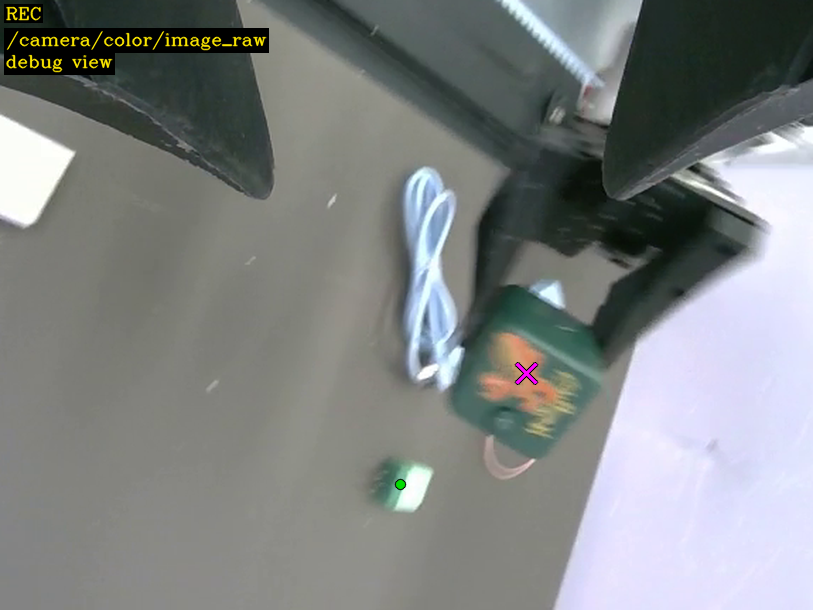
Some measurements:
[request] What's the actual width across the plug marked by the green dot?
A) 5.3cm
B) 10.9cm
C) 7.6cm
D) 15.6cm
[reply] A
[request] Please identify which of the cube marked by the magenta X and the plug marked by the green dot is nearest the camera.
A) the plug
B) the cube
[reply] B
